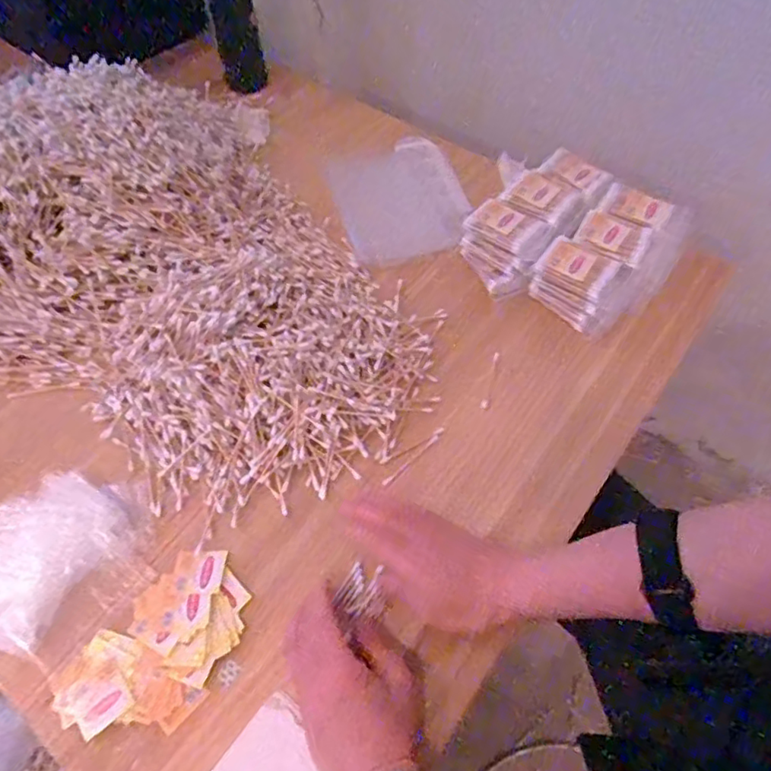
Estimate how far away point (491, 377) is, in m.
0.608
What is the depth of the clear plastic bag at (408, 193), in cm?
77.5
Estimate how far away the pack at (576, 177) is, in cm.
70.4
